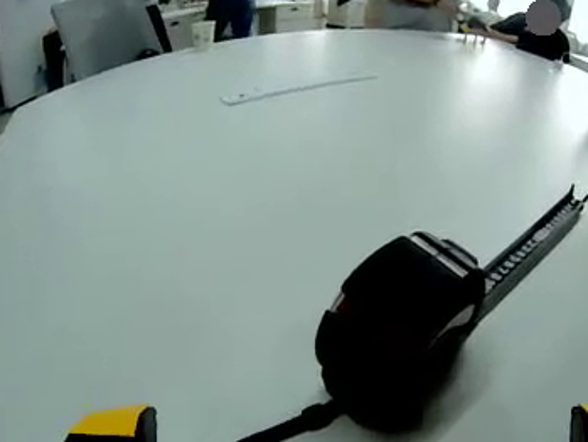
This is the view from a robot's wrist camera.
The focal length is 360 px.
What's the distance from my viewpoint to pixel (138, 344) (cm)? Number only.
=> 21.4
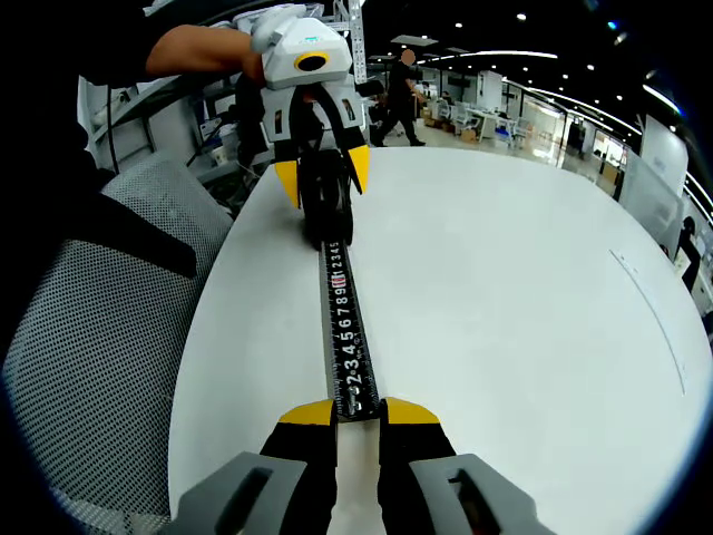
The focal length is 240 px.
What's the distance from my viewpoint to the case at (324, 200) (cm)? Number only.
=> 20.8
